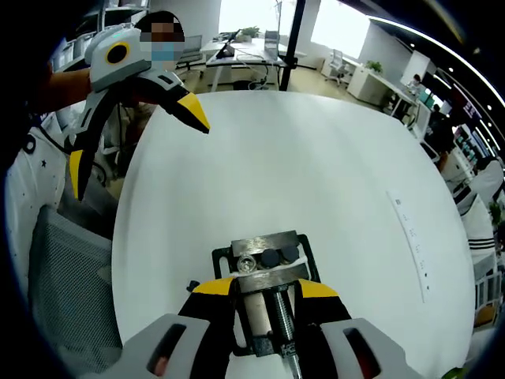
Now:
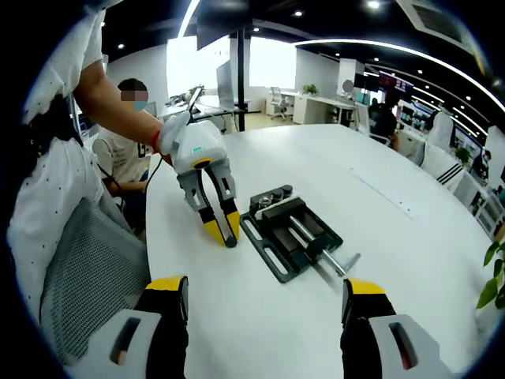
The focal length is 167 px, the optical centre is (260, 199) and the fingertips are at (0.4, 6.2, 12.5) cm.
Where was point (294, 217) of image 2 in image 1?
[280, 294]
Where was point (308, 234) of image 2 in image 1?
[285, 329]
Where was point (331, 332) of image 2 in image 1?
out of view
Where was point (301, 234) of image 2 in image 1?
[276, 322]
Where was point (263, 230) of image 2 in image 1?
[233, 295]
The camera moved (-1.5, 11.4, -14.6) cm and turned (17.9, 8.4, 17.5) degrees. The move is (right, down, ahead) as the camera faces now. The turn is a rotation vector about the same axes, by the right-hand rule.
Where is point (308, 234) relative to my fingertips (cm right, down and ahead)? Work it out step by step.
In image 1: (285, 329)
Lens distortion: too large to triangulate
Depth by eye ~ 24.4 cm
Right of the camera ~ 7.2 cm
Down from the camera ~ 5.3 cm
From the fingertips = (right, down, depth) - fingertips = (7.2, 5.3, 24.4) - (0.4, 6.2, 12.5) = (6.8, -0.9, 11.9) cm
Between the fingers? no
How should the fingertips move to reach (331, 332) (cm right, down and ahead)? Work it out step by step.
In image 1: out of view, so can't triangulate
Depth by eye ~ 15.0 cm
Right of the camera ~ 9.2 cm
Down from the camera ~ 17.3 cm
From the fingertips = (right, down, depth) - fingertips = (9.2, 17.3, 15.0) - (0.4, 6.2, 12.5) = (8.8, 11.1, 2.5) cm
Between the fingers? no
